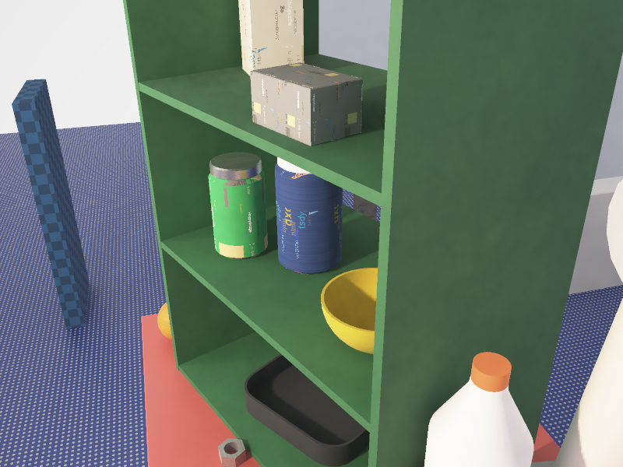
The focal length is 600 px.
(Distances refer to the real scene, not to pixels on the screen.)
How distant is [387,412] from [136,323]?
2213mm

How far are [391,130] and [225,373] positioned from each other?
62.5 centimetres

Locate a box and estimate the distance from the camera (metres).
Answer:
[307, 102], 0.501 metres

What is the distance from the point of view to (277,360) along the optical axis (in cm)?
90.2

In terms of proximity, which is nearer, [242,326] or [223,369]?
[223,369]

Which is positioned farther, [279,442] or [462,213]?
[279,442]

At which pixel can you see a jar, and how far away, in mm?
(238, 205), 746 mm

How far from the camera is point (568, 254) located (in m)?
0.621

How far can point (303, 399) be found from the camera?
86.5 centimetres

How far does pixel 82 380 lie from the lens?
224.3cm

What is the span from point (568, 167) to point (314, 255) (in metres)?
0.310

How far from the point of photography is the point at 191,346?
3.087 ft

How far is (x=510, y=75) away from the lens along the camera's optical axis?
449mm

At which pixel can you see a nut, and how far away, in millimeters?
[230,447], 795 millimeters

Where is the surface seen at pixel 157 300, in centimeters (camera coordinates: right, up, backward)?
(-70.0, -30.6, -271.4)

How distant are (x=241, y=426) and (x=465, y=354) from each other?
1.268 ft

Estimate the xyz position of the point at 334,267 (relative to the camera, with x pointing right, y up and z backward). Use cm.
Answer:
(3.0, -4.4, -76.9)

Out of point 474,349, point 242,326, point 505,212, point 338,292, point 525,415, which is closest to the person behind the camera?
point 505,212

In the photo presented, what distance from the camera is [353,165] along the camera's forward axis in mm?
475

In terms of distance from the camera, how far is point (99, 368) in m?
2.302
